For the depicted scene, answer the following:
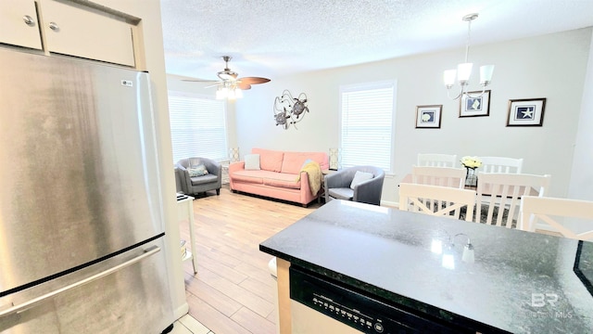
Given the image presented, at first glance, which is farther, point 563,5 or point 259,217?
point 259,217

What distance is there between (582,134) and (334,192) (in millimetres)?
2960

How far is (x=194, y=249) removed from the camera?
94.3 inches

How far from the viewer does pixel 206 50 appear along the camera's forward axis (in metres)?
3.31

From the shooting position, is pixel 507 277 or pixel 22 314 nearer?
pixel 507 277

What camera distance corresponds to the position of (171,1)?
6.68 feet

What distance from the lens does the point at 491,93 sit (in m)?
3.33

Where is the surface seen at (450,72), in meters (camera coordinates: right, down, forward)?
(1.59, -0.97, 2.54)

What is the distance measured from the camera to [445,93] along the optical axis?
3.63 m

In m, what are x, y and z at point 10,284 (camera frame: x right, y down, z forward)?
(-1.19, 0.49, 1.03)

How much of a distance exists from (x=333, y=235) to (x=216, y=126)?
5.43m

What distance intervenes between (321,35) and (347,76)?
5.74 feet

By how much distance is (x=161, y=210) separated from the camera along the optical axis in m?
1.55

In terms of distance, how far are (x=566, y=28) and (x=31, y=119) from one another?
4698 mm

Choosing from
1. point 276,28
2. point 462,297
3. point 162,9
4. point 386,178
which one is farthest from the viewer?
point 386,178

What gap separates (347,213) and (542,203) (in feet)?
3.34

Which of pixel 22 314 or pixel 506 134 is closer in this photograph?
pixel 22 314

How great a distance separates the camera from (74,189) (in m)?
1.16

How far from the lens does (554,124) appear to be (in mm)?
3045

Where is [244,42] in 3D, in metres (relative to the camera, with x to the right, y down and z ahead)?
(-0.64, -1.52, 3.00)

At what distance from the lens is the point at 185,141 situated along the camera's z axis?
210 inches

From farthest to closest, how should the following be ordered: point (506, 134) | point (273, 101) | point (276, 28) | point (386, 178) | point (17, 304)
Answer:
point (273, 101) > point (386, 178) > point (506, 134) > point (276, 28) > point (17, 304)

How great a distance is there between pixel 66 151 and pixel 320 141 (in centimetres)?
420
